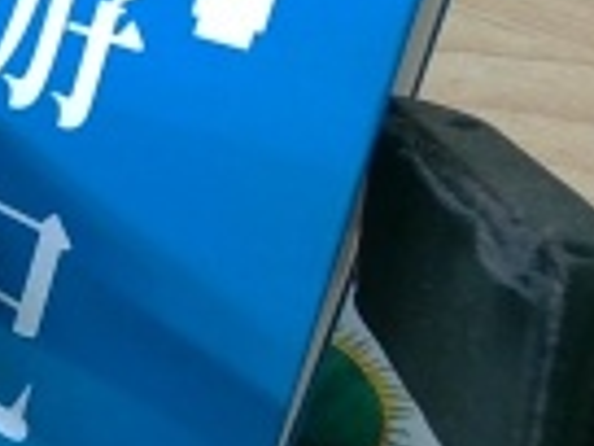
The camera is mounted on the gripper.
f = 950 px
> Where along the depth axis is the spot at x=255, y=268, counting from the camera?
Approx. 9.0cm
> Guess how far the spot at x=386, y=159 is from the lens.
Approx. 9.1cm
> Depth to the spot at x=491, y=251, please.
Approx. 7.9cm
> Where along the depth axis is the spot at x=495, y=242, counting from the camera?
Approx. 7.9cm
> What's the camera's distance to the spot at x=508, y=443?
Approx. 7.9cm
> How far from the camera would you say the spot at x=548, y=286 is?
Approx. 7.3cm
